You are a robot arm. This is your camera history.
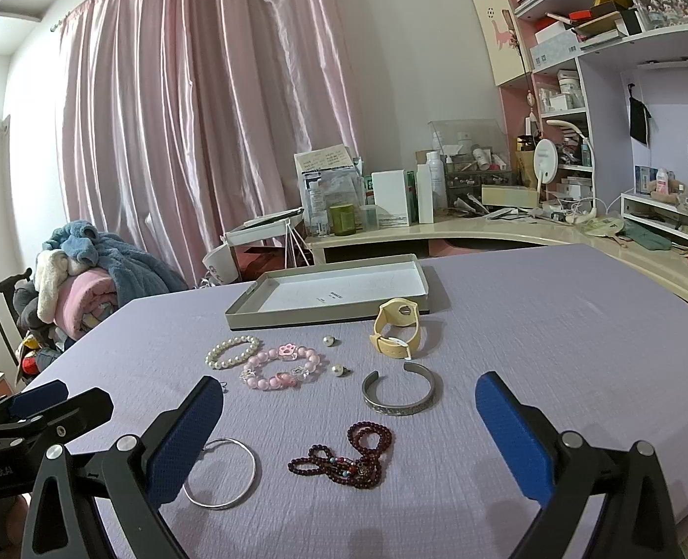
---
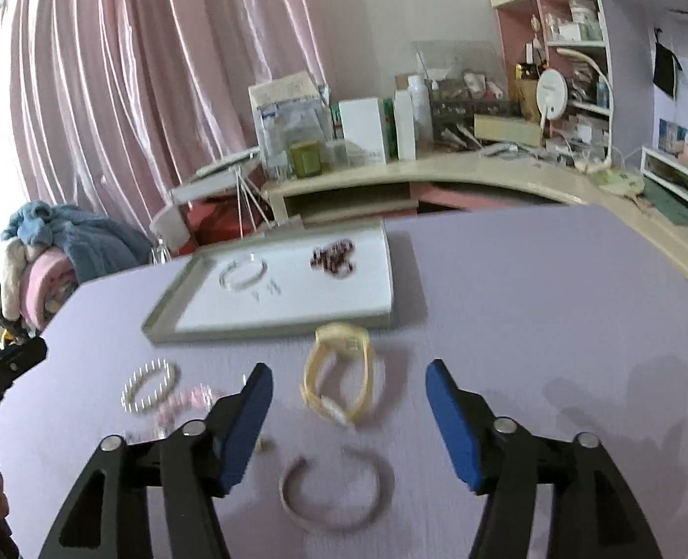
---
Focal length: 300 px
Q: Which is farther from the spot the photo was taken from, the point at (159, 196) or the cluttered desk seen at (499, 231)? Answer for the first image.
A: That would be the point at (159, 196).
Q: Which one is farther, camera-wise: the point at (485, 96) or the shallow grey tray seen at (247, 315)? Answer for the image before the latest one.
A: The point at (485, 96) is deeper.
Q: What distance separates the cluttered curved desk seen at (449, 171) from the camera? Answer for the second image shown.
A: Close to 0.668 meters.
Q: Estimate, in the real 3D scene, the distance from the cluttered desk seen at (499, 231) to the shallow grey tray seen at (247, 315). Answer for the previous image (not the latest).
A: It's about 0.717 meters.
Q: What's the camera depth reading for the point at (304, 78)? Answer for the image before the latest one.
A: Roughly 1.073 meters from the viewpoint.
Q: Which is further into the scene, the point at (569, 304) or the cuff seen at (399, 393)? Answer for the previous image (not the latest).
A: The more distant is the point at (569, 304).
